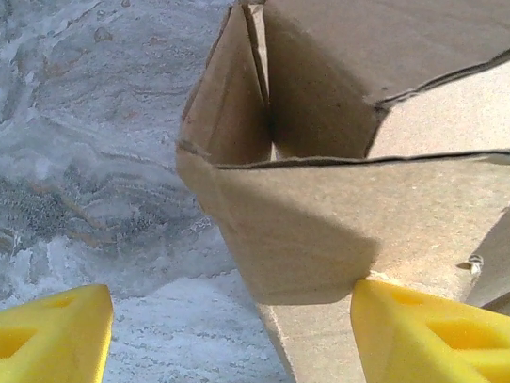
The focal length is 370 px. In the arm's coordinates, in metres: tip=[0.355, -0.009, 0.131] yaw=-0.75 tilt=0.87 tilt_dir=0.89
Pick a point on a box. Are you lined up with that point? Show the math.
Box: at (313, 220)
Going straight down, the gripper lands at: (247, 316)
Offset right in the image ≈ 0.018 m
Offset up in the image ≈ 0.013 m
Image right, in the arm's axes = (cos(yaw), sin(yaw)) = (cos(-0.75), sin(-0.75)) = (0.732, -0.682)
Image up, in the arm's axes = (-sin(yaw), cos(yaw)) = (0.682, 0.732)
Move = offset right · image right + offset up · image up = 0.018 · (0.732, -0.682) + 0.013 · (0.682, 0.732) = (0.022, -0.003) m
New position = tip + move = (0.355, -0.009) + (0.022, -0.003) = (0.377, -0.012) m
Distance to move = √(0.022² + (-0.003)²) = 0.022 m
Lined up (within 0.02 m)? 0.022 ≥ 0.02, so no
